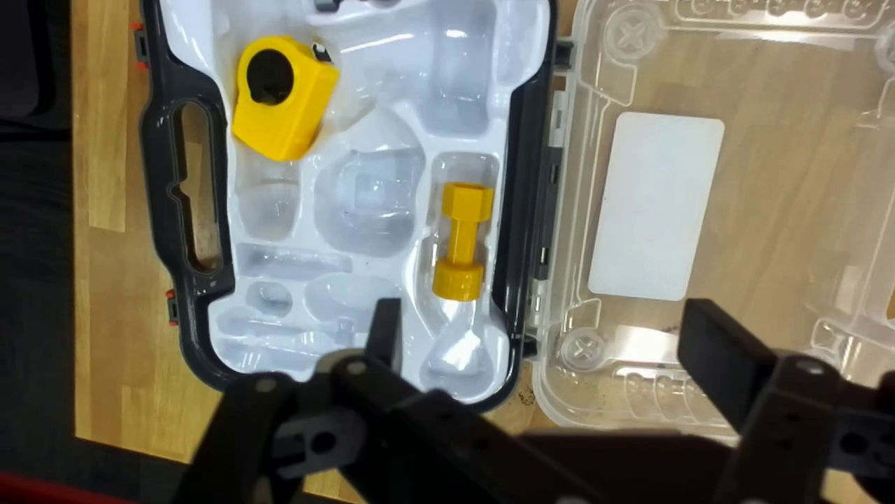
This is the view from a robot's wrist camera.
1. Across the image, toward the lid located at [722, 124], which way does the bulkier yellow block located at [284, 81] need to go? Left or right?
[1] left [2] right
2
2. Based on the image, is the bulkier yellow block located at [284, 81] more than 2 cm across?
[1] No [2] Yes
2
